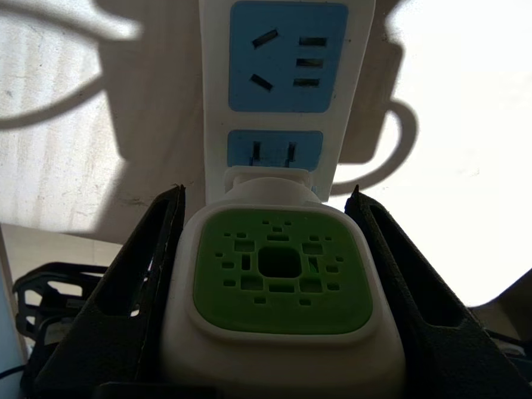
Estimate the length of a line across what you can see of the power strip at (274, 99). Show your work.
Physical size: about 5.1 cm
Opposite edges: (204, 99), (352, 99)
Size in the image = 352 - 204 = 148 px
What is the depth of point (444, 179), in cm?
18.8
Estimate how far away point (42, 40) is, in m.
0.143
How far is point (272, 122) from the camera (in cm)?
14.0
